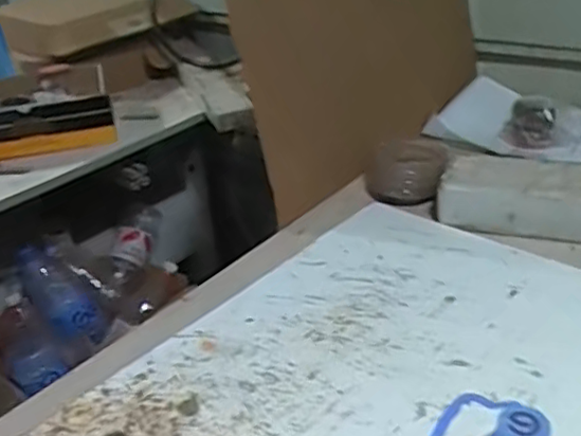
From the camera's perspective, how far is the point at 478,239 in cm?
83.8

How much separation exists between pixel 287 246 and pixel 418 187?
0.654 ft

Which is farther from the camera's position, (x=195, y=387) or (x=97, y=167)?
(x=97, y=167)

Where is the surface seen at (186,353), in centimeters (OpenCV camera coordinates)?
(-10.7, 14.0, 69.0)

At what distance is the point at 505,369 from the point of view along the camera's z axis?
0.637 meters

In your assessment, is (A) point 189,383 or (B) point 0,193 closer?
(A) point 189,383

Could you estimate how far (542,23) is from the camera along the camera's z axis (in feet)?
3.922

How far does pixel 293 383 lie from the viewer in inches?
25.32

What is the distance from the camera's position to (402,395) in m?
0.620

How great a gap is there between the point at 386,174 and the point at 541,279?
264 millimetres

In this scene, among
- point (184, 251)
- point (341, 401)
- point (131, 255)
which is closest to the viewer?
point (341, 401)

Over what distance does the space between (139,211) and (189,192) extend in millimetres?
224

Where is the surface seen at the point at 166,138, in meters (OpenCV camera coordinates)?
(-0.263, -0.170, 1.419)

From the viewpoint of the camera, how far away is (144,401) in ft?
2.096

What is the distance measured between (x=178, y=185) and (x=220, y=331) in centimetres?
115.6

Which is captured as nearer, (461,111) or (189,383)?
(189,383)

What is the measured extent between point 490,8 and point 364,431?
0.891 m

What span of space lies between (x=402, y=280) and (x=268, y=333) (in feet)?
0.552

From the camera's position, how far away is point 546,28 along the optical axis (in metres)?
1.200

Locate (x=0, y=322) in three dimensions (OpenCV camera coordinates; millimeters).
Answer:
(-654, 235, 1499)

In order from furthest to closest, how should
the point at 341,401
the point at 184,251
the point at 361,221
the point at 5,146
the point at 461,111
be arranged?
the point at 184,251 > the point at 5,146 > the point at 461,111 > the point at 361,221 > the point at 341,401

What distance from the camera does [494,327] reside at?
27.08 inches

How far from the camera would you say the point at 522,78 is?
1239 millimetres
